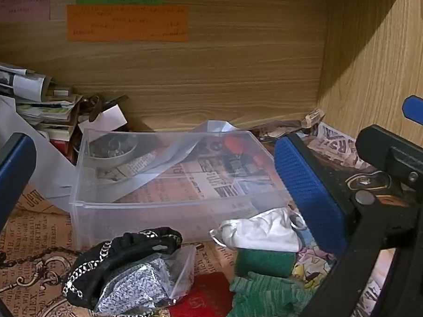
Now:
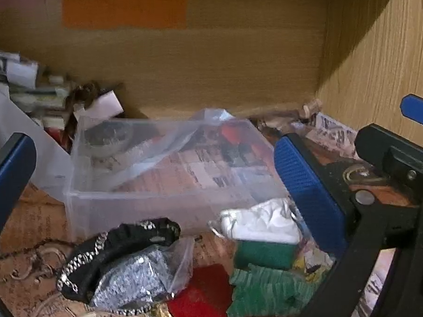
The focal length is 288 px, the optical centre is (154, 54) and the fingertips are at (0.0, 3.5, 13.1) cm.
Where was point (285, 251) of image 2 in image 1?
[284, 258]
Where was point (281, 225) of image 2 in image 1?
[281, 234]
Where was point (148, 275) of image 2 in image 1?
[151, 282]
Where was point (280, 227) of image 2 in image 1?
[280, 236]
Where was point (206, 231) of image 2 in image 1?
[208, 240]
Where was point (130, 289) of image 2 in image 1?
[133, 295]
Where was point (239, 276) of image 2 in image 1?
[239, 283]
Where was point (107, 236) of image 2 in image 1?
[111, 244]
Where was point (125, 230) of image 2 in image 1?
[128, 238]
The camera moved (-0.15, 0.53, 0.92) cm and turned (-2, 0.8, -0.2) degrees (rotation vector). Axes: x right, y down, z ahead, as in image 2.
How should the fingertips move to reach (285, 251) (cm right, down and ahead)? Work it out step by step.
Match in image 1: (284, 258)
Lens distortion: too large to triangulate
Depth ~ 21.2 cm
Right of the camera ~ 12.9 cm
Down from the camera ~ 19.4 cm
From the fingertips = (right, down, depth) - fingertips = (12.9, 19.4, 21.2) - (0.0, 3.5, 13.1) = (12.9, 15.9, 8.1) cm
Between the fingers? no
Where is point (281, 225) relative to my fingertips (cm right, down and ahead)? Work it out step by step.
Match in image 1: (281, 234)
Lens distortion: too large to triangulate
Depth ~ 22.7 cm
Right of the camera ~ 12.5 cm
Down from the camera ~ 16.9 cm
From the fingertips = (right, down, depth) - fingertips = (12.5, 16.9, 22.7) - (0.0, 3.5, 13.1) = (12.5, 13.4, 9.6) cm
Between the fingers? no
